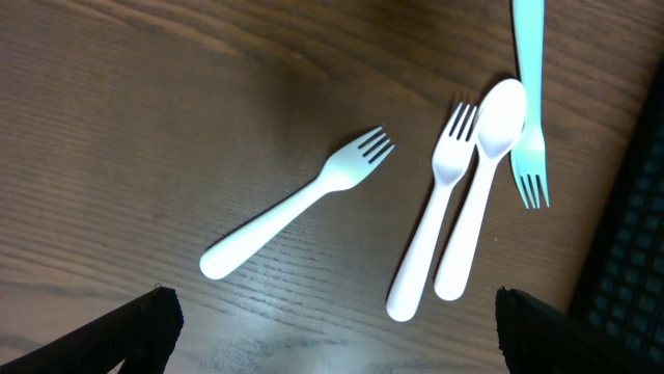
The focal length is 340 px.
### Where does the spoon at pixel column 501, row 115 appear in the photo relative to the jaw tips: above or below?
above

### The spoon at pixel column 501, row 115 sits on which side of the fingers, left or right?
right

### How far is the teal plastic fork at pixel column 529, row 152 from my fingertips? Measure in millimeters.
209

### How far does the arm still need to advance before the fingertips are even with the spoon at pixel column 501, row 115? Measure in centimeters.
15.9

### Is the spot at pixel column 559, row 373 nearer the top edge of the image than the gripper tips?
no

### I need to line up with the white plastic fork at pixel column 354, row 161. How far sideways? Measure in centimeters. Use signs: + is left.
-1.4

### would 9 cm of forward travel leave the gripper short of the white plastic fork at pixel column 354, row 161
yes

